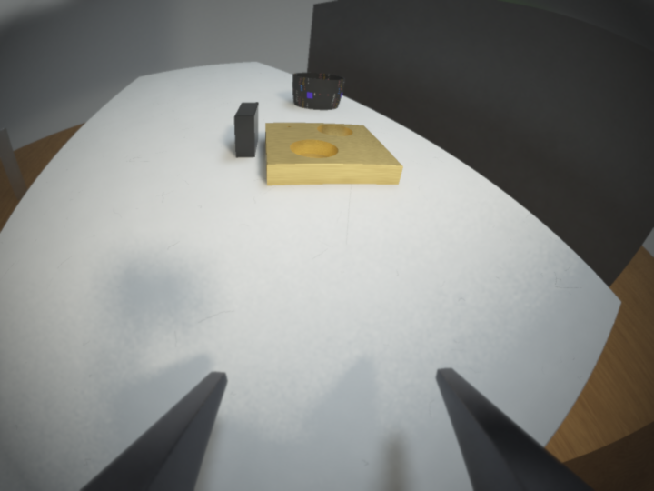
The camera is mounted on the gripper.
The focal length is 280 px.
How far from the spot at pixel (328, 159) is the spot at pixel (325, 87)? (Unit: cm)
About 27.3 cm.
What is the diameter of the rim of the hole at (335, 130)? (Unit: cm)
About 4.6 cm.
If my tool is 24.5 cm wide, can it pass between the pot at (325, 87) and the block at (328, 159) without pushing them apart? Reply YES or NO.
NO.
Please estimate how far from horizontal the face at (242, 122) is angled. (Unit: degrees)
About 90°.
